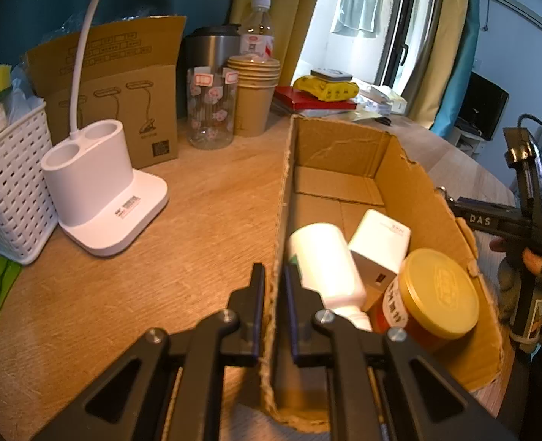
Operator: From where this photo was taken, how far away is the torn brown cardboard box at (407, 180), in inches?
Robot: The depth is 7.8 inches.
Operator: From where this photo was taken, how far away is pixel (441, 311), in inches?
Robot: The depth is 3.2 inches.
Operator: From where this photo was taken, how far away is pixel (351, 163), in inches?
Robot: The depth is 10.5 inches.
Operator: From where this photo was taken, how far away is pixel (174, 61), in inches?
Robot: The depth is 7.3 inches.
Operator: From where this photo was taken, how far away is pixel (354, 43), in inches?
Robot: The depth is 54.6 inches.
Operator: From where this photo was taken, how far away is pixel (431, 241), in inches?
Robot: The depth is 5.9 inches.
